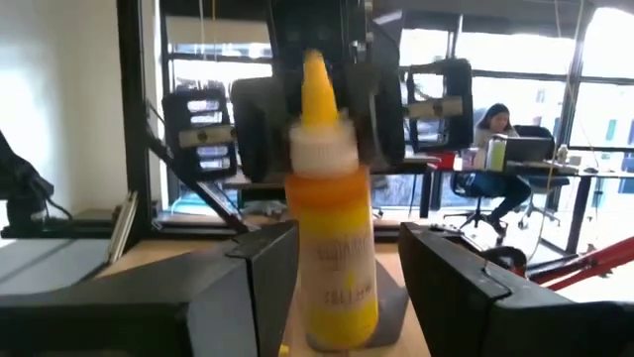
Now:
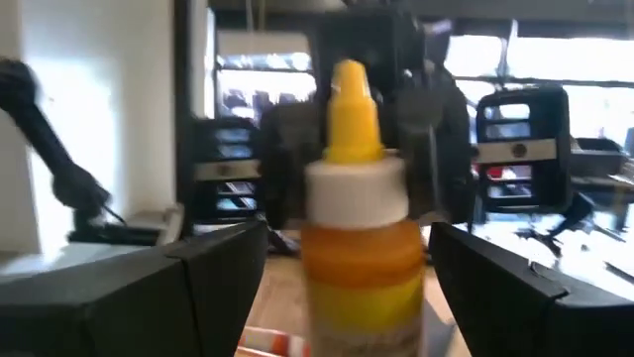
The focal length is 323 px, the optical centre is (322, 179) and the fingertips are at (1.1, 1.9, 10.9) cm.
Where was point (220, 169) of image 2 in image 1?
[200, 135]
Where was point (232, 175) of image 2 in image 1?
[211, 140]
